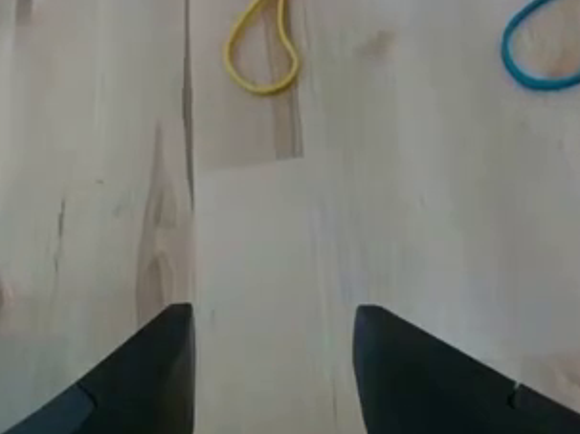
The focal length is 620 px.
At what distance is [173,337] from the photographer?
0.293ft

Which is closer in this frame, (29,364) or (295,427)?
(295,427)

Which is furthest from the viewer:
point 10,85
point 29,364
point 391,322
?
point 10,85

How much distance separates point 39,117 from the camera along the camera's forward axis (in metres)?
0.262

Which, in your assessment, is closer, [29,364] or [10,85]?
[29,364]

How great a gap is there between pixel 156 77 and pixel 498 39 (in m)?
0.135

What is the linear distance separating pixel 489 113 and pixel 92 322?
0.536 ft

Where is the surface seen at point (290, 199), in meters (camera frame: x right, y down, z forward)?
(-0.001, -0.006, 0.231)

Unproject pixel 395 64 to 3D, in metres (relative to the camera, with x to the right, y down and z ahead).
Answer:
(0.040, -0.059, 0.244)

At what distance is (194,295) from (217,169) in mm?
50

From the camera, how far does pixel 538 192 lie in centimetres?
21.9

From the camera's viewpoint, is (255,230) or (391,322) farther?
(255,230)

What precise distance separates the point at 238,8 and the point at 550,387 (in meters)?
0.186

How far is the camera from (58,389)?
218 mm

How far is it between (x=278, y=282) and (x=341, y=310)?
24 mm

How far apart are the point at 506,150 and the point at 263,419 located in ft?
0.410

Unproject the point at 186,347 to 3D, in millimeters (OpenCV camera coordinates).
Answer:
(-15, 19, 88)

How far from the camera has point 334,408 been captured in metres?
0.203

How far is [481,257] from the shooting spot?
21.4 centimetres

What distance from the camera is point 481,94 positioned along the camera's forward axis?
0.768ft

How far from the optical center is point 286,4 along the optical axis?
262mm

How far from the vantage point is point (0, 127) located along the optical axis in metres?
0.263

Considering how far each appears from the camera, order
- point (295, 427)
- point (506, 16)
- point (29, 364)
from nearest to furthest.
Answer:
point (295, 427), point (29, 364), point (506, 16)
